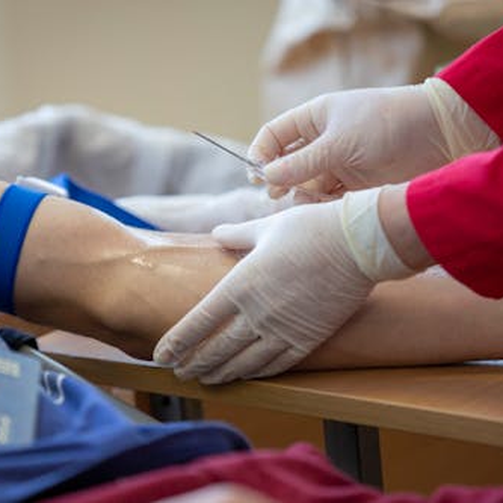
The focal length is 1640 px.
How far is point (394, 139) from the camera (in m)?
1.569
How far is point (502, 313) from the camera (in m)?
1.412
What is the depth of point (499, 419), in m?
1.246
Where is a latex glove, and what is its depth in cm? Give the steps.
Position in the image: (284, 289)
Endpoints: (175, 370), (378, 219)
Span in pixels = √((378 − 175)² + (370 − 219)²) = 253 px
Real span ≈ 21.0 cm
Depth = focal length × real span ÷ span in pixels = 1640 × 21.0 ÷ 253 = 136.1 cm
